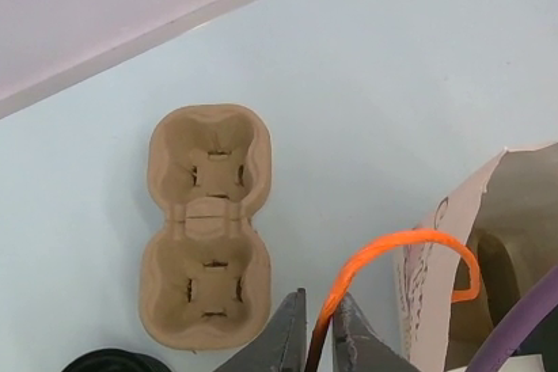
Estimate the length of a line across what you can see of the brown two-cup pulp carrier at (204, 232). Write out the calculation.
Actual size ≈ 21.2 cm
Endpoints: (204, 349), (206, 106)
Apparent size = √((206 - 204)² + (349 - 106)²) = 243 px
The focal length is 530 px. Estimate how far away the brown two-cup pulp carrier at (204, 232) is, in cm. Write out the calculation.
Depth = focal length · actual size / apparent size = 530 · 21.2 / 243 = 46.2 cm
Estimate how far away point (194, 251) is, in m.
0.459
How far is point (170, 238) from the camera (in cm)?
44.8
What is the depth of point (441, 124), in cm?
52.5
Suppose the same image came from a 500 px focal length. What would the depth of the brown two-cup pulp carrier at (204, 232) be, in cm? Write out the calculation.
Depth = focal length · actual size / apparent size = 500 · 21.2 / 243 = 43.6 cm
